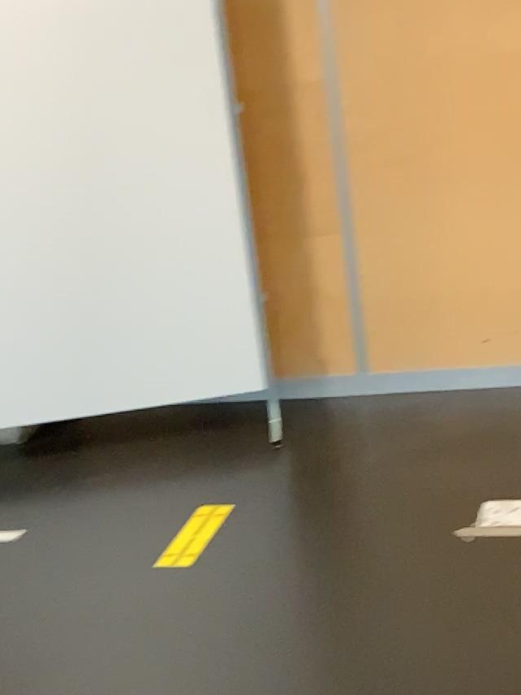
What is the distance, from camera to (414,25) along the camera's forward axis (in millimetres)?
4168

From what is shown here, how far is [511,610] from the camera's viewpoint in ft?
9.56

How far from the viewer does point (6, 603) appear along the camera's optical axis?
3.28 meters

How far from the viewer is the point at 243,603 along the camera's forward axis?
3.11 m

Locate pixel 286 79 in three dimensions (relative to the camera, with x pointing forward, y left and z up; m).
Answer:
(4.34, -0.08, 0.87)

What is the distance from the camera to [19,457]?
4359 millimetres

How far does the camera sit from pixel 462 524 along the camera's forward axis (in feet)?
11.1

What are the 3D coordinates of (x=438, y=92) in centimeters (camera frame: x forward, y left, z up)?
(421, -56, 80)

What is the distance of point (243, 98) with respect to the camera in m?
4.33

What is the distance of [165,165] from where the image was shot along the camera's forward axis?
4.12 metres

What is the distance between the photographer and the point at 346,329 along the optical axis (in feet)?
14.9

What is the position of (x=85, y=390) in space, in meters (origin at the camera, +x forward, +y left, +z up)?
(4.30, 0.59, -0.14)
